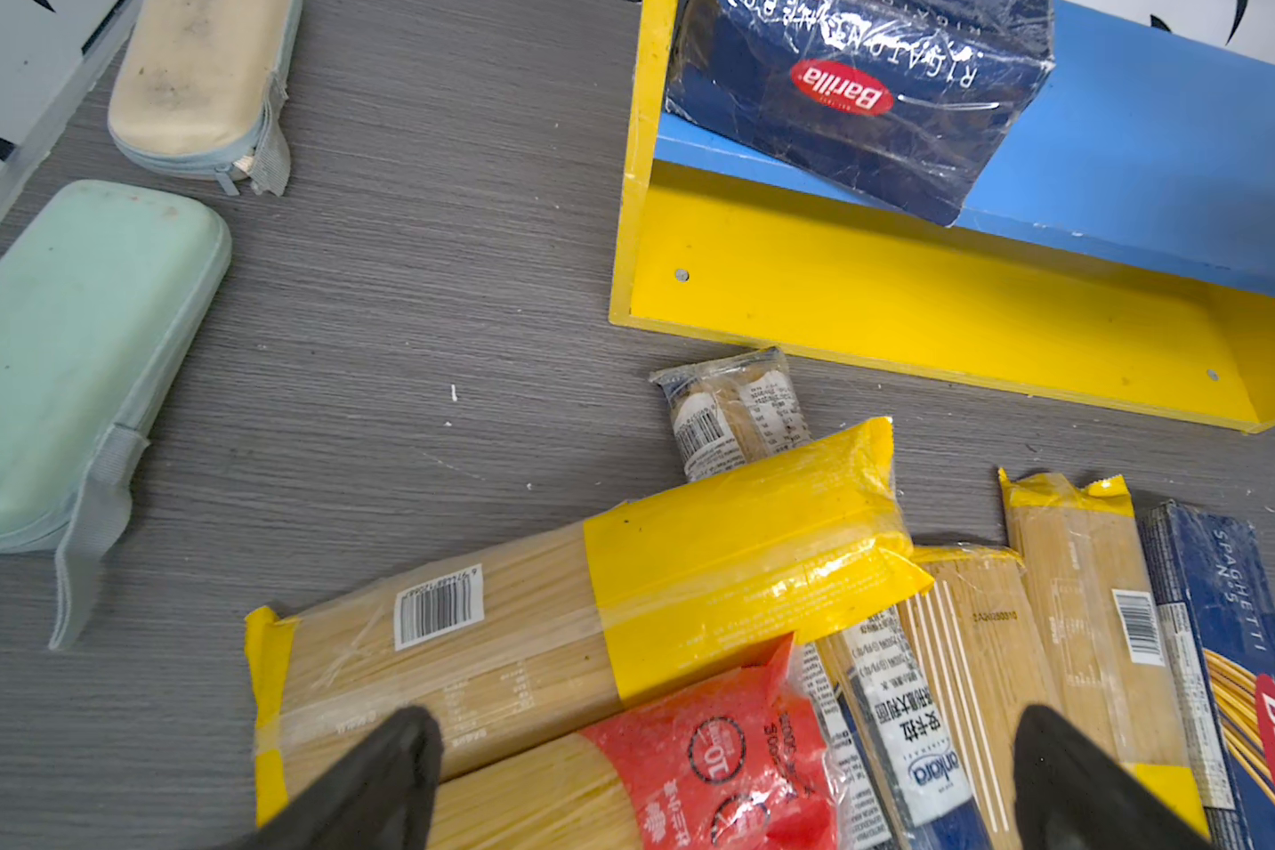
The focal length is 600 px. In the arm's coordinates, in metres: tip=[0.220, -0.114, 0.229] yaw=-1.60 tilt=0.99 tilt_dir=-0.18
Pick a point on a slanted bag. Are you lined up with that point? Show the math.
Slanted bag: at (200, 86)
Where the gripper would land if lowered vertically: (619, 757)
Offset right in the picture ≈ -0.254 m
Offset up in the picture ≈ 0.307 m
Picture right, in the arm's axes = (cos(yaw), sin(yaw)) = (cos(-1.60), sin(-1.60)) = (-0.029, -1.000)
Picture up, in the arm's axes = (-sin(yaw), cos(yaw)) = (1.000, -0.029)
Move = offset right · picture right + offset up · picture up = -0.254 · (-0.029, -1.000) + 0.307 · (1.000, -0.029) = (0.314, 0.245) m
Goal = tip + move = (0.220, -0.114) + (0.314, 0.245) = (0.534, 0.131) m
Length of the move = √(0.314² + 0.245²) = 0.398 m
Lined up (within 0.02 m)? 0.398 ≥ 0.02, so no
